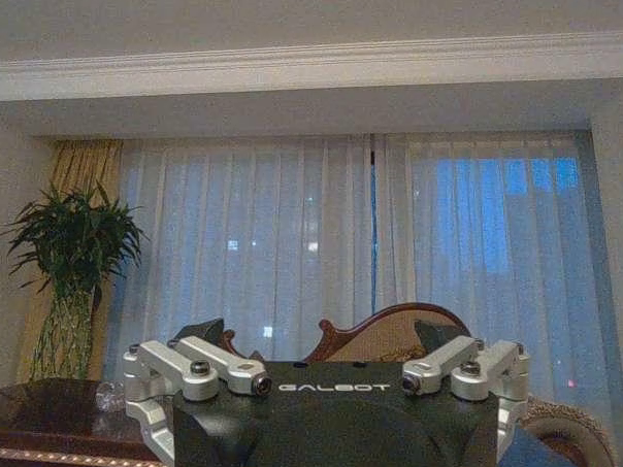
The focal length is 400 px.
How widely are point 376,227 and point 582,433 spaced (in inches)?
75.97

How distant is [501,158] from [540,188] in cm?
35.2

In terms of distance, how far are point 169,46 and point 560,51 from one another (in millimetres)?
2175

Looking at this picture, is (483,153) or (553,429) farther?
(483,153)

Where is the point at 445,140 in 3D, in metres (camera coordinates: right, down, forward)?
(1.034, -0.721, 3.150)

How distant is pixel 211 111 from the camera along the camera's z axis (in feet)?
8.687

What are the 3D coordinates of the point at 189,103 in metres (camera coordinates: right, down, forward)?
(-0.775, -0.825, 2.531)

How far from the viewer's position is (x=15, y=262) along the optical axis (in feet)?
9.397

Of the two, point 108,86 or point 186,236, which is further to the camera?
point 186,236

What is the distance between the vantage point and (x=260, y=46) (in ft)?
7.638

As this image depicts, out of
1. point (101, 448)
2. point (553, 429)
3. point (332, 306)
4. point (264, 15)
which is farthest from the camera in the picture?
point (332, 306)

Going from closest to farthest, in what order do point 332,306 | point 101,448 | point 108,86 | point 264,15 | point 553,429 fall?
1. point 101,448
2. point 553,429
3. point 264,15
4. point 108,86
5. point 332,306

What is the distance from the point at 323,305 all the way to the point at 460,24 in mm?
1965

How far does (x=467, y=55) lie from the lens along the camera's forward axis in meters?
2.220

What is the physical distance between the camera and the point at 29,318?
2985 millimetres

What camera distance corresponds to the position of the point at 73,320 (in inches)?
92.72

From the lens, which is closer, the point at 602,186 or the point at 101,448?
the point at 101,448

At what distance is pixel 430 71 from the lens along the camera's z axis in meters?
2.227

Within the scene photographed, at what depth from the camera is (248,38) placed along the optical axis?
225.8 cm

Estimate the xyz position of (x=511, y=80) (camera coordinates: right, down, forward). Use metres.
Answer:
(1.066, -0.817, 2.170)

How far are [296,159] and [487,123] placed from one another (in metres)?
1.387

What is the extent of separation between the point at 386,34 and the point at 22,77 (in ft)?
7.587

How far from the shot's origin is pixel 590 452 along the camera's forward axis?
1264mm
